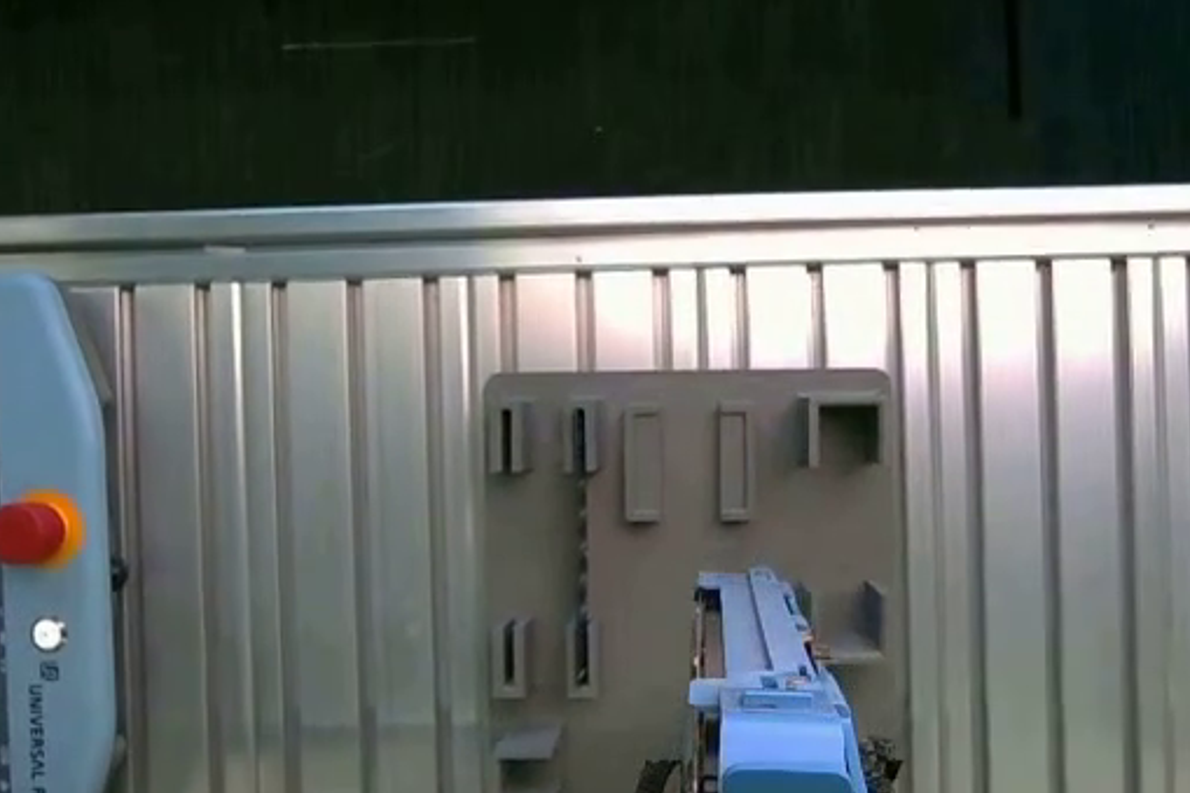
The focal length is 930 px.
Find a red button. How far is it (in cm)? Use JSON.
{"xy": [24, 532], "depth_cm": 41.3}
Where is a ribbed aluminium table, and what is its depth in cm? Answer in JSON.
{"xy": [1132, 543], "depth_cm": 47.9}
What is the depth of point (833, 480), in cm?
46.9
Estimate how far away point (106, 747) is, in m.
0.437
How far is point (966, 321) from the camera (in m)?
0.481
